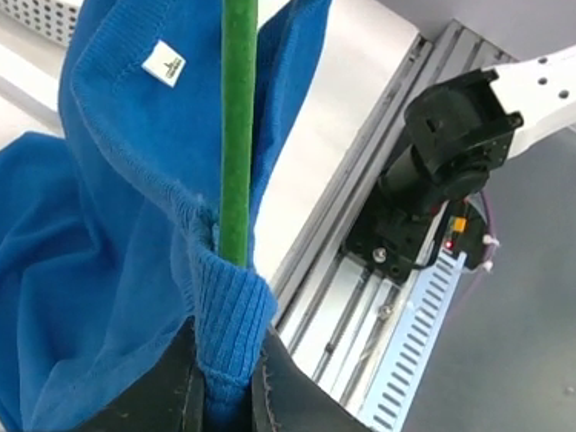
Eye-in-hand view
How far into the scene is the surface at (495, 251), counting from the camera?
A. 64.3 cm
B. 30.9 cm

A

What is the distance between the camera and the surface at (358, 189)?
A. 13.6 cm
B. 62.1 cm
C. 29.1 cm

B

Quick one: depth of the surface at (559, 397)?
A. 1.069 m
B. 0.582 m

B

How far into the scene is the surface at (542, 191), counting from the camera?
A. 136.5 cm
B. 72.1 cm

B

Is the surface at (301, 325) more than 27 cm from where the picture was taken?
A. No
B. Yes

B

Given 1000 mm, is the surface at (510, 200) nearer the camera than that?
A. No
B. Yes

B

